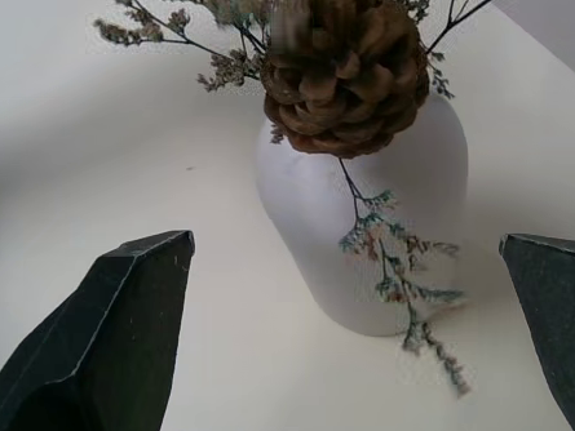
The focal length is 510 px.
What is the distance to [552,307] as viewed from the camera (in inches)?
3.32

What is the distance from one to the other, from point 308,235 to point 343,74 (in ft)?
0.256

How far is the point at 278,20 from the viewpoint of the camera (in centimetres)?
10.5

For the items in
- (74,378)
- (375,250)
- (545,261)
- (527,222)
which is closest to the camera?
(74,378)

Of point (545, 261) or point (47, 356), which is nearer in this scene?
point (47, 356)

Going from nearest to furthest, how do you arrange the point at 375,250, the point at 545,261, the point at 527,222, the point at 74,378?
the point at 74,378 → the point at 545,261 → the point at 375,250 → the point at 527,222

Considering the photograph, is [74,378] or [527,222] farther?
[527,222]

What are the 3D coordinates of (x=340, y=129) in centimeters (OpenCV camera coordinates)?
(1.3, -2.1, 12.2)

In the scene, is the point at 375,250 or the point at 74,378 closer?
the point at 74,378

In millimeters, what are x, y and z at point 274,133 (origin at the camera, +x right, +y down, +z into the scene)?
(-4, -28, 173)

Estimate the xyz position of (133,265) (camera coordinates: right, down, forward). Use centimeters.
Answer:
(-2.2, 0.7, 7.5)

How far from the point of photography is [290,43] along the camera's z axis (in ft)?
0.345

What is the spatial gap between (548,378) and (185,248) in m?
0.070

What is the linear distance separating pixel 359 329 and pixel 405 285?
5.9 cm

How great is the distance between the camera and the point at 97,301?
2.69 inches

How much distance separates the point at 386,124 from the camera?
0.122 m

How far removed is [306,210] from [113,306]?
0.108 metres

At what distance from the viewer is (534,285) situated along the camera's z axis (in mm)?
90

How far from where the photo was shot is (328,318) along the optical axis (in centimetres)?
26.2

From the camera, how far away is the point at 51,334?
64mm

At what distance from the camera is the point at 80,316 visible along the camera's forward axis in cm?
6.6

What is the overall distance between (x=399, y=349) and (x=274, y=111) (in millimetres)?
158

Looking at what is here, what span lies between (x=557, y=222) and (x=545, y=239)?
0.202 metres
